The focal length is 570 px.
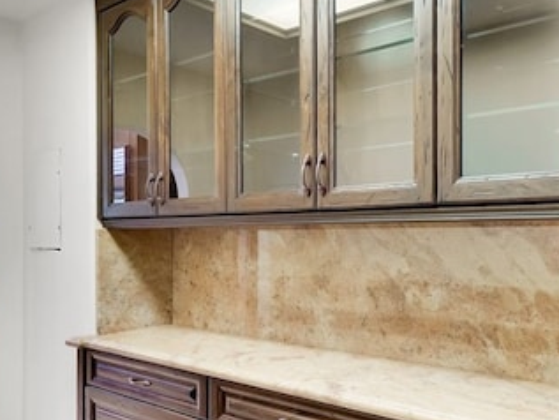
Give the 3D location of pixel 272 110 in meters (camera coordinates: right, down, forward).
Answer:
(-0.01, -0.35, 2.08)

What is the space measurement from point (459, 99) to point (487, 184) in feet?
0.82

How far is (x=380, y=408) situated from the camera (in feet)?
5.00

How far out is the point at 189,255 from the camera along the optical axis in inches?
118

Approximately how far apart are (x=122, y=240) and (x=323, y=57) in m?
1.48

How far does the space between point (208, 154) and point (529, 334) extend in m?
1.37

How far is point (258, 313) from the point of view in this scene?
261cm

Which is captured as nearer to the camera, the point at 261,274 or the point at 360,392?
the point at 360,392

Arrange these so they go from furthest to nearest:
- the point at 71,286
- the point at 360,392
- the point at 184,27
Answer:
the point at 71,286 > the point at 184,27 > the point at 360,392

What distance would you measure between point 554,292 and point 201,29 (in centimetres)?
166

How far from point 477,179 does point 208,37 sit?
1.31 metres

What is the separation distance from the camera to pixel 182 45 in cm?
247

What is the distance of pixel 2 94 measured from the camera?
10.8ft

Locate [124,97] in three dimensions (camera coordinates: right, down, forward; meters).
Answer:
(-0.67, -0.50, 2.75)

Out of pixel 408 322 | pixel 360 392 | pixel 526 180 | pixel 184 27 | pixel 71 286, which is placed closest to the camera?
pixel 526 180

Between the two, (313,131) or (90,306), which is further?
(90,306)

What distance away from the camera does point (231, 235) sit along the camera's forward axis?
276 centimetres

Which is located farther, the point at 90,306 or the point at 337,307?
the point at 90,306

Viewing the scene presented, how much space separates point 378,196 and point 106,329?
1662 millimetres

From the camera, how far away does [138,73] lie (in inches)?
105

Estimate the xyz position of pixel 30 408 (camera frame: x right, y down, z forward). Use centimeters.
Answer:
(-127, 104, 320)

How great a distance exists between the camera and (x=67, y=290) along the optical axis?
2972mm

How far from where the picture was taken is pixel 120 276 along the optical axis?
2861 millimetres
